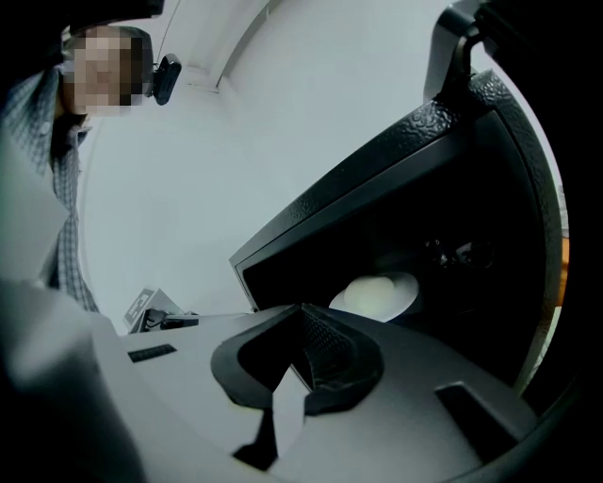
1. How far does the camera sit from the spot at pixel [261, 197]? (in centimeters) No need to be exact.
71
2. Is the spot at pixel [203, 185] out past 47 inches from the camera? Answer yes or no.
No
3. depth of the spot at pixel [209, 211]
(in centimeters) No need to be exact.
52
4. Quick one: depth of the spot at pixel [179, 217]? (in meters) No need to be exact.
0.44
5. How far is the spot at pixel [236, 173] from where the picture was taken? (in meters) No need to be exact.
0.66
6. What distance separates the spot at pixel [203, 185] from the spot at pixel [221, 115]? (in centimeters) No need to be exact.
68
